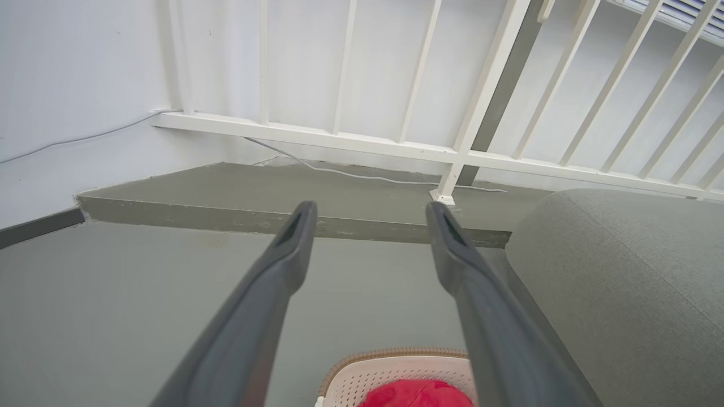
Question: how far away is point (220, 82) from the camera in this shot
No need to be exact.
Answer: Approximately 77 centimeters

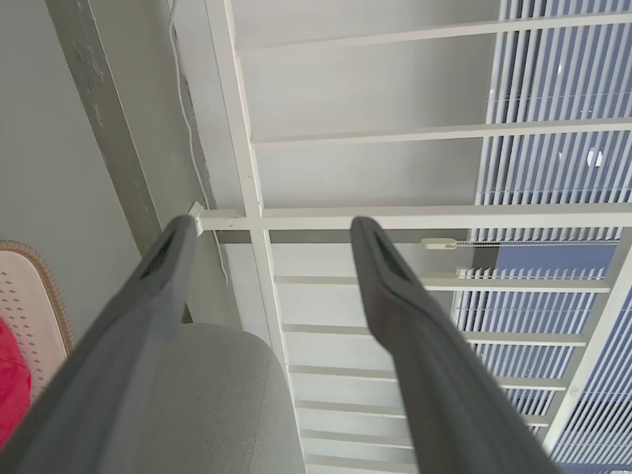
Question: how far away is point (16, 40) from the camera in this shot
No need to be exact.
Answer: Approximately 49 centimeters

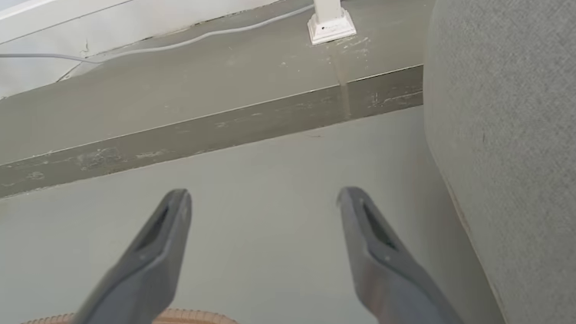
Question: how far away is point (381, 61) from the camera in this shot
No need to be exact.
Answer: Approximately 56 centimeters

